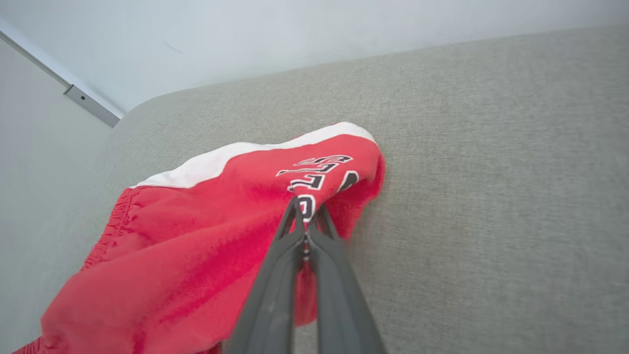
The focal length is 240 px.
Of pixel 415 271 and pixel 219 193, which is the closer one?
pixel 415 271

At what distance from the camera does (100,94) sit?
767 millimetres

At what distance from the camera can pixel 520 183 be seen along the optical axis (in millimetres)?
135

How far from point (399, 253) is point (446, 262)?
0.080 ft

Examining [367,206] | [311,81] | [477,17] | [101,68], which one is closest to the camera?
[367,206]

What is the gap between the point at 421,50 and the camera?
0.785 feet

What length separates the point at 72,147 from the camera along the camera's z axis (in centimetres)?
74.1

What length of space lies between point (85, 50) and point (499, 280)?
36.24 inches

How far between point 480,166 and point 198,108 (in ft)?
1.09

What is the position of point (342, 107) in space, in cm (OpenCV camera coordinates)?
(2.7, -6.2, 22.3)

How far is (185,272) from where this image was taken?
139mm

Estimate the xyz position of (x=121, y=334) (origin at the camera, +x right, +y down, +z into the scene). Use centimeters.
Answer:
(-11.3, 9.4, 13.6)

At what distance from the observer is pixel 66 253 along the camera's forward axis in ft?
0.92

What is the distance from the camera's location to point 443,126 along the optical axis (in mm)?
173

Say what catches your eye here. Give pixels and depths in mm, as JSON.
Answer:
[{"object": "red cloth", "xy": [207, 236], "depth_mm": 144}]

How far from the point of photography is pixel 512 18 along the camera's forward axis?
0.987 ft

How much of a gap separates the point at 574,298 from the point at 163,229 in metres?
0.24

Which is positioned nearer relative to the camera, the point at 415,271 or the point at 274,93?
the point at 415,271
